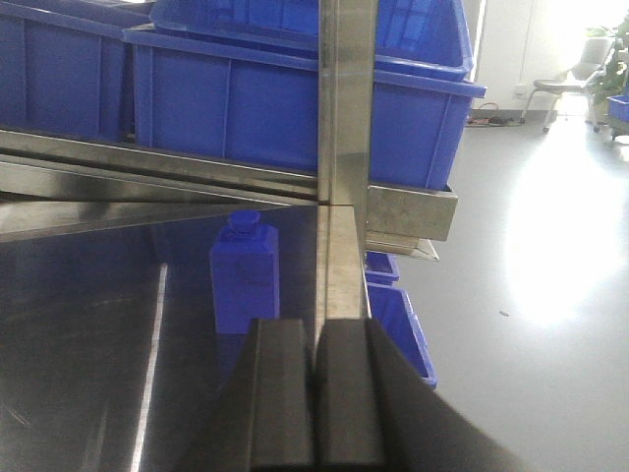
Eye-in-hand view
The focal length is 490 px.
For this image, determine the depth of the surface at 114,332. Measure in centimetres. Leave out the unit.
36.6
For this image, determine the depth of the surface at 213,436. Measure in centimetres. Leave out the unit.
7.7
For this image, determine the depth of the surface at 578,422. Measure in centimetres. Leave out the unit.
126.8
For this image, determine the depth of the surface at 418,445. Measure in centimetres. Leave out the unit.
7.0
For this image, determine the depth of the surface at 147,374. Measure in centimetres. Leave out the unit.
32.5
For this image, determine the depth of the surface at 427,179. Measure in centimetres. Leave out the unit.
67.8
